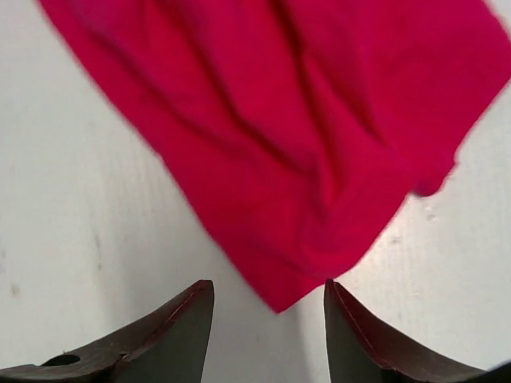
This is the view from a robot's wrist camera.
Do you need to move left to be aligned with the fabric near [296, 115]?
No
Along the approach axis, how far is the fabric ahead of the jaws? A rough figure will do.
9 cm
